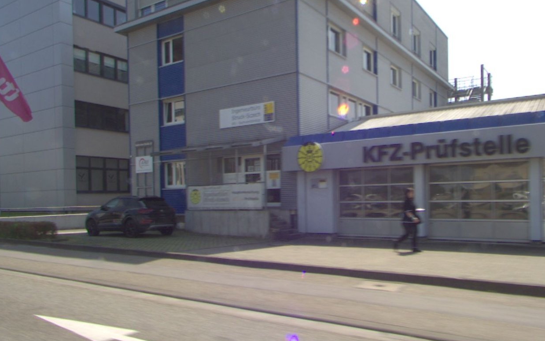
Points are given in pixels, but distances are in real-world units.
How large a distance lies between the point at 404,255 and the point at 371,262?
5.28 feet

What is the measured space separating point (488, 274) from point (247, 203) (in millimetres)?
10479

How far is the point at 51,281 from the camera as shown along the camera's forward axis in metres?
8.54

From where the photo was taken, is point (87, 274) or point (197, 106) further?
point (197, 106)

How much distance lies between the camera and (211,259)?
9.40 m

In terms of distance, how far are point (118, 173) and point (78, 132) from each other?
11.7 feet

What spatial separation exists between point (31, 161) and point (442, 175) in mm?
25349

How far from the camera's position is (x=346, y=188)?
19.7 m

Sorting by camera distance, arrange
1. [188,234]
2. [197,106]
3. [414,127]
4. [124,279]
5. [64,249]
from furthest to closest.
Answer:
[197,106], [188,234], [414,127], [64,249], [124,279]

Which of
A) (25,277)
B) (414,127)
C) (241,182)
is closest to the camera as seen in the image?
(25,277)

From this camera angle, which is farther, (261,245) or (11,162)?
(11,162)

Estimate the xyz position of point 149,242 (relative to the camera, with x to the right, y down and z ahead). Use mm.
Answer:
(-4087, 2320, 14865)

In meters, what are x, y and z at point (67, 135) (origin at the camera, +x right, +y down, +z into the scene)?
(-12.06, -1.97, 27.15)

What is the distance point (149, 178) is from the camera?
22508 millimetres

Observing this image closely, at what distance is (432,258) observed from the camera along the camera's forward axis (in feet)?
32.3

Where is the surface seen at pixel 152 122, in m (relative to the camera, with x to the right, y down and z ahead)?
(-5.93, -2.29, 22.52)

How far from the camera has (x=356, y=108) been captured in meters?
22.1

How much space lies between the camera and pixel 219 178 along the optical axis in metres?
19.8

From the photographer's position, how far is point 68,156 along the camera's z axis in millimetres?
27054

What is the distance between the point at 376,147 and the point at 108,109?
78.5 feet

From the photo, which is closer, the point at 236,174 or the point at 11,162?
the point at 236,174

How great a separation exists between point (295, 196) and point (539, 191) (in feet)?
28.3

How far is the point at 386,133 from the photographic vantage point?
14.6m
